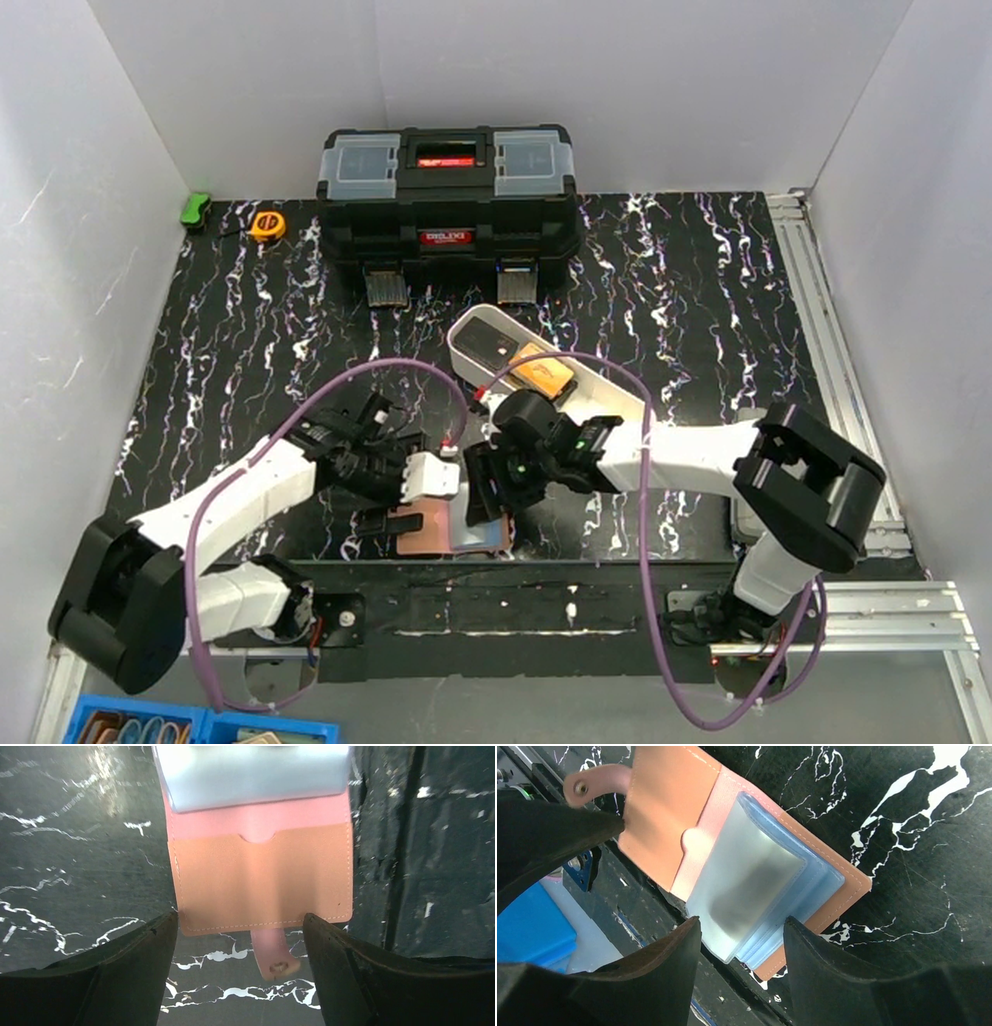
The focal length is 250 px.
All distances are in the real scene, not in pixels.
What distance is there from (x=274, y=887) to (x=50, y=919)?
156 millimetres

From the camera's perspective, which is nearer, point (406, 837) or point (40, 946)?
point (406, 837)

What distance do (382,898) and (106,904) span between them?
0.188 metres

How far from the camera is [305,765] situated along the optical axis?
0.413 ft

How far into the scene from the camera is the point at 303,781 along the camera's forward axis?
130 millimetres

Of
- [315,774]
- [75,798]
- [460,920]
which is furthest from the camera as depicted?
[460,920]

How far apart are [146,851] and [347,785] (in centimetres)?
12.3

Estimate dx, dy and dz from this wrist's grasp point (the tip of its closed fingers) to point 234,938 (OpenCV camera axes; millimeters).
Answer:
(-4, 17, 26)

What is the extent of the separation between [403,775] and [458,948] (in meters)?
0.127

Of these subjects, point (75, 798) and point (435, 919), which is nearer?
point (75, 798)

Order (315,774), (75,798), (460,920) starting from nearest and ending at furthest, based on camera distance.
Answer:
(315,774)
(75,798)
(460,920)

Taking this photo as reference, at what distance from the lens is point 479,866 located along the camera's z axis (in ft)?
0.517

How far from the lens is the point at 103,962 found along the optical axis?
0.075 metres

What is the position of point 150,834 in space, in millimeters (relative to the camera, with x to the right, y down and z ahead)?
(-57, -33, 154)

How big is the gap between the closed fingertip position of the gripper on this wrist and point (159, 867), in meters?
0.061

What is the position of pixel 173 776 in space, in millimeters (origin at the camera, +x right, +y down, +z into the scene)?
(-36, -59, 131)

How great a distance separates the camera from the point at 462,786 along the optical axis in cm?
14.4

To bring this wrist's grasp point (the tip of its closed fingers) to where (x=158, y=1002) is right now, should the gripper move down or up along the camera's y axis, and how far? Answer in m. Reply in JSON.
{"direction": "down", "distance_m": 0.036}

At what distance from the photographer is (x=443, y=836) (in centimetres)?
15.4

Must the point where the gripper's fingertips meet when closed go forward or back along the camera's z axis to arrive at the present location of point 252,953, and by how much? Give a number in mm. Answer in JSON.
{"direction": "forward", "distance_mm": 30}

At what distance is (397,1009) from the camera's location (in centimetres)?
6.0

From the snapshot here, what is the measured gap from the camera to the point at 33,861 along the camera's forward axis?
6.33 inches

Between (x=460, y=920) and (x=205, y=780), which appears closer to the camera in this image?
(x=205, y=780)

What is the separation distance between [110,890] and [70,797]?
6.0cm

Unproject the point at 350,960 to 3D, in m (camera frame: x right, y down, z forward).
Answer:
(0.037, 0.025, 0.086)

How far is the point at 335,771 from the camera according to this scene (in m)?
0.127

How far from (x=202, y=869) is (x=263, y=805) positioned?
5.0 cm
